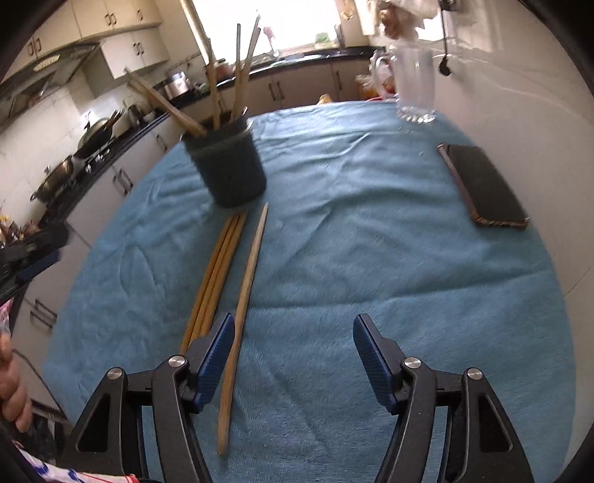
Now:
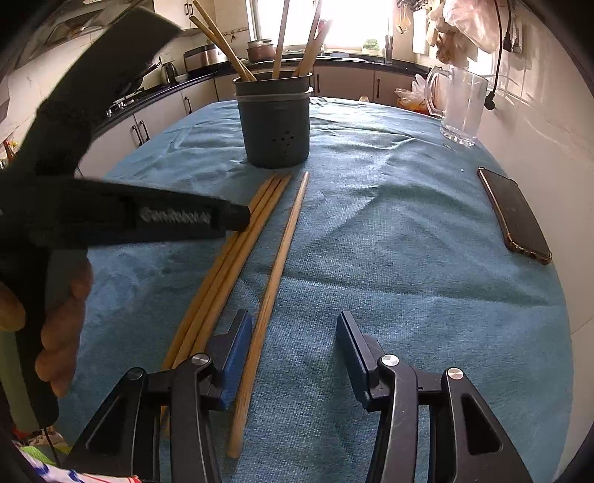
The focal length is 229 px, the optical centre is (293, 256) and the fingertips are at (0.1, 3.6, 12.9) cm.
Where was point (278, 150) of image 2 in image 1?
[236, 189]
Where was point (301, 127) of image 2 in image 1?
[251, 162]
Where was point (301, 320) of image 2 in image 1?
[270, 343]
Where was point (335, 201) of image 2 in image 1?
[293, 226]
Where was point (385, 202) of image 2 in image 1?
[339, 215]
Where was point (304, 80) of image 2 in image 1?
[241, 119]
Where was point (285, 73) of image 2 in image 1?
[225, 115]
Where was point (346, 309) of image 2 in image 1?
[306, 327]
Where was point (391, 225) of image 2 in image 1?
[345, 237]
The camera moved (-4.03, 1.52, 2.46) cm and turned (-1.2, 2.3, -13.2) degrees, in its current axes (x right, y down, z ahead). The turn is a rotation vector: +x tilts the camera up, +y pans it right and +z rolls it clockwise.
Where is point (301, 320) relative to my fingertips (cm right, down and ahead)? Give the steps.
Same point in image 1: (270, 343)
Lens distortion: small
Corrected for the turn = (270, 343) rotated by (1.2, -2.3, 13.2) degrees = (242, 330)
Shift in x = 242 - 301 = -59 px
Pixels from centre = 242 - 293 = -51 px
Depth = (focal length * move right - pixels from centre * move ahead) / shift = (229 * (-4.03) - (-51) * 2.46) / (-59) = (-922.87 - (-125.46)) / (-59) = -797.41 / (-59) = 13.5 cm
Right of the camera = (x - centre x) * depth / focal length = (301 - 293) * 13.5 / 229 = 0.5 cm
Down from the camera = (y - centre y) * depth / focal length = (320 - 256) * 13.5 / 229 = 3.8 cm
From the fingertips = (right, down, depth) - fingertips = (0.5, 3.8, 13.5) - (0.1, 3.6, 12.9) = (0.4, 0.2, 0.6) cm
Would the fingertips close on that exact spot? yes
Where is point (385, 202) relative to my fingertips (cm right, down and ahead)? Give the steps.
Same point in image 1: (339, 215)
Lens distortion: too large to triangulate
Estimated depth ≈ 19.2 cm
Right of the camera ≈ 8.4 cm
Down from the camera ≈ -4.9 cm
From the fingertips = (right, down, depth) - fingertips = (8.4, -4.9, 19.2) - (0.1, 3.6, 12.9) = (8.3, -8.5, 6.3) cm
Would the fingertips close on that exact spot? no
